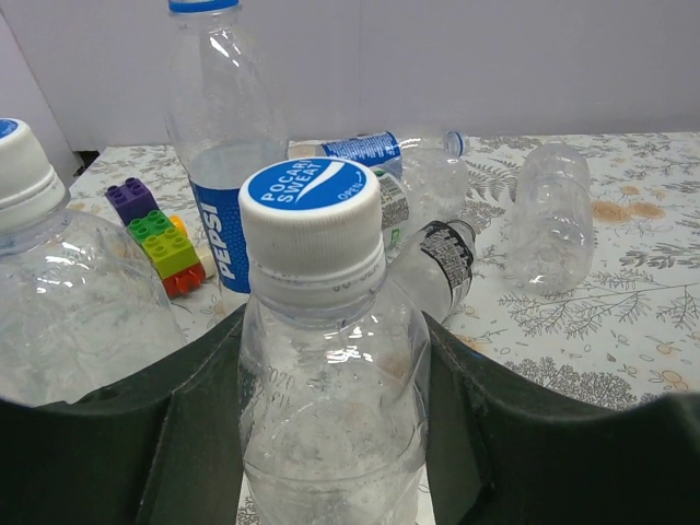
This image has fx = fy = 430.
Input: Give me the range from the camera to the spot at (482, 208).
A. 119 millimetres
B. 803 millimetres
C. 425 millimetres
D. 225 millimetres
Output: C.
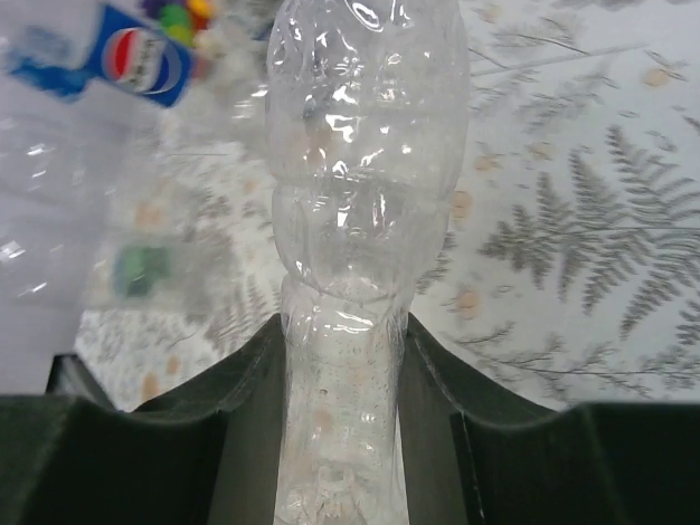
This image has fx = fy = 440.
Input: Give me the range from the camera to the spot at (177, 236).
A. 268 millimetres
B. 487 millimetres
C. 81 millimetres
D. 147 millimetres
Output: B.
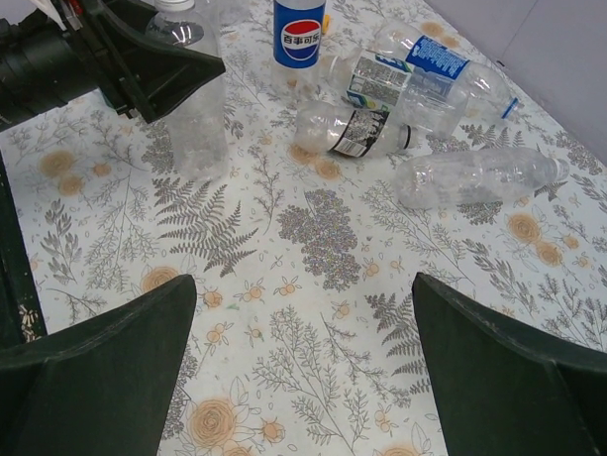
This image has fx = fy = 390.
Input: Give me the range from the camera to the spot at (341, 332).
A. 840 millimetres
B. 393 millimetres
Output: B.
